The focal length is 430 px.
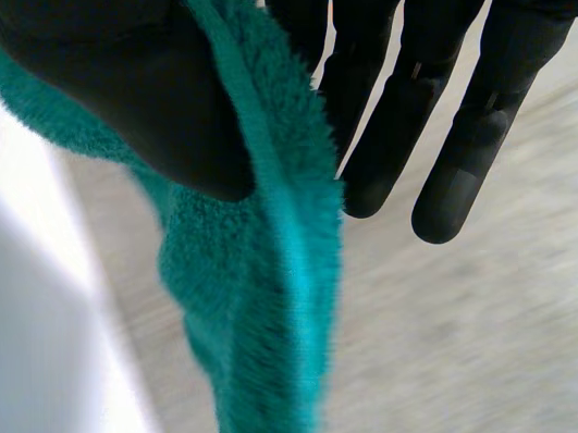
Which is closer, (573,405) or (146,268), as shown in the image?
(573,405)

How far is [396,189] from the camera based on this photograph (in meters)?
0.60

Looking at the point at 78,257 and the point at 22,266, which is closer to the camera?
the point at 22,266

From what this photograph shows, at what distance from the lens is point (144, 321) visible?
600 mm

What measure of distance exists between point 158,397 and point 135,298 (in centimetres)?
13.9

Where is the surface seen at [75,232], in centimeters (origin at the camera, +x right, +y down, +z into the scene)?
(-30.8, 2.3, 62.8)

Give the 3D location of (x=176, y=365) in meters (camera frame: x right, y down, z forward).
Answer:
(-0.150, 0.200, 0.575)

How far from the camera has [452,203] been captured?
0.395ft

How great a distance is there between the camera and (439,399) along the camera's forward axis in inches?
20.18

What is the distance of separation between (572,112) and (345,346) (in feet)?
1.52

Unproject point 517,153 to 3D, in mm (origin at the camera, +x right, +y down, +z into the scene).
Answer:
(323, -88, 594)

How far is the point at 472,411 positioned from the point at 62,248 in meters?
0.56

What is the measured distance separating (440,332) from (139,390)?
0.40 meters

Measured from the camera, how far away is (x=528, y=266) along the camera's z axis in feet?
1.79

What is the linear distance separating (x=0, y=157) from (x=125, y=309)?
9.80 inches

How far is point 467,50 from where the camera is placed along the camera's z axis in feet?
2.15

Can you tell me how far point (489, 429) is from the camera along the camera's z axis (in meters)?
0.49

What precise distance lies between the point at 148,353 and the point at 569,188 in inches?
24.31

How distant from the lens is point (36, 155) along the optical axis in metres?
0.63

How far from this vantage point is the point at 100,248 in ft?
2.11
